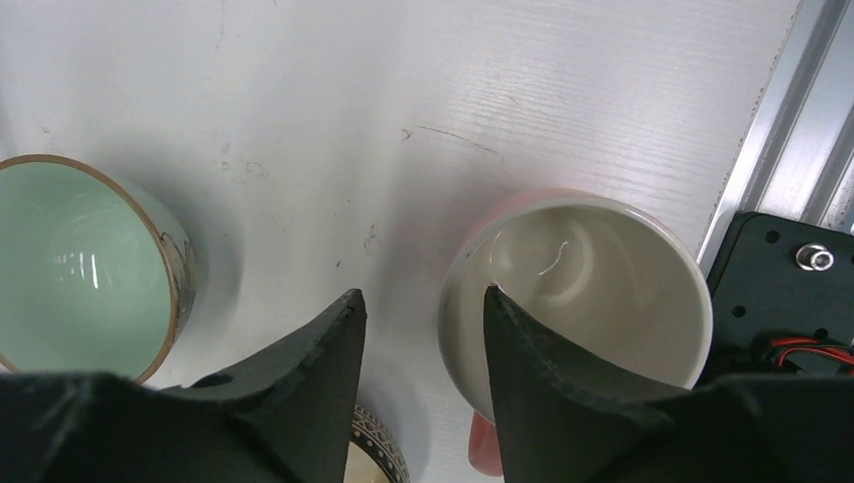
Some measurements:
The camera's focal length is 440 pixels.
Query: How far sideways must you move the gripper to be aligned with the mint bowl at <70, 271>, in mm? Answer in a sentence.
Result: The left-right offset of the mint bowl at <70, 271> with respect to the end effector is 196 millimetres to the left.
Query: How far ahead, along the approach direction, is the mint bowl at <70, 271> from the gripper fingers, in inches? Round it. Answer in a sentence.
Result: The approach depth from the fingertips to the mint bowl at <70, 271> is about 2 inches.
